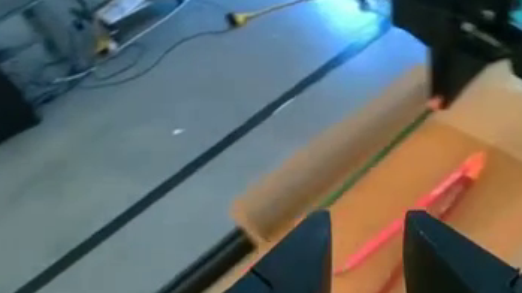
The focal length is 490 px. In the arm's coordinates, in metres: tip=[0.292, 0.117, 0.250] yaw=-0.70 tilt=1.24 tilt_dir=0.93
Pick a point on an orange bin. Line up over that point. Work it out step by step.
Orange bin: at (403, 193)
Going straight down, the gripper lands: below the image
Error right in the image ≈ 0.023 m
Error up in the image ≈ 0.266 m
Image right, in the arm's axes = (cos(yaw), sin(yaw)) = (cos(-0.70), sin(-0.70)) = (0.765, -0.644)
Image up, in the arm's axes = (-sin(yaw), cos(yaw)) = (0.644, 0.765)
Move = error right * image right + error up * image up = 0.023 * (0.765, -0.644) + 0.266 * (0.644, 0.765) = (0.189, 0.189) m
Goal = tip + move = (0.292, 0.117) + (0.189, 0.189) = (0.481, 0.306) m
Distance to move = sqrt(0.189^2 + 0.189^2) = 0.267 m
Lined up to begin with (within 0.02 m)? 0.267 >= 0.02, so no
